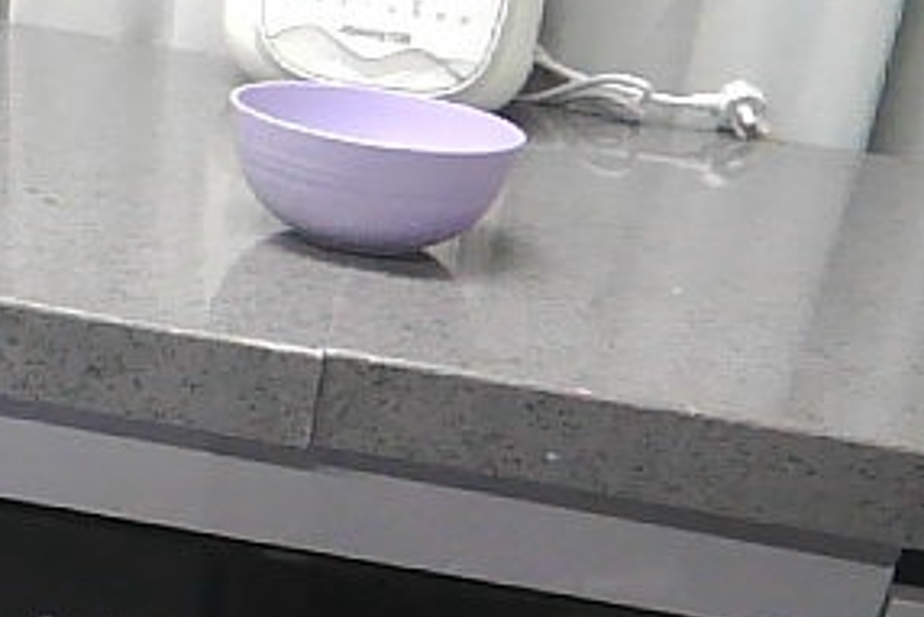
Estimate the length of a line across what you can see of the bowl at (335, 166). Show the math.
Actual size ≈ 11.5 cm
Endpoints: (239, 154), (499, 187)
Apparent size = √((499 − 239)² + (187 − 154)²) = 262 px
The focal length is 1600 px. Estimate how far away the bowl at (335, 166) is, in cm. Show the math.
Distance = focal length × actual size / apparent size = 1600 × 11.5 / 262 = 70.2 cm
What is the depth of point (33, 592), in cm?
66.7
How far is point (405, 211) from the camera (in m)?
0.689
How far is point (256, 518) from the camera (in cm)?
63.8
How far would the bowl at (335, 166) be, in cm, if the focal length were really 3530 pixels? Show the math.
Distance = focal length × actual size / apparent size = 3530 × 11.5 / 262 = 154.9 cm
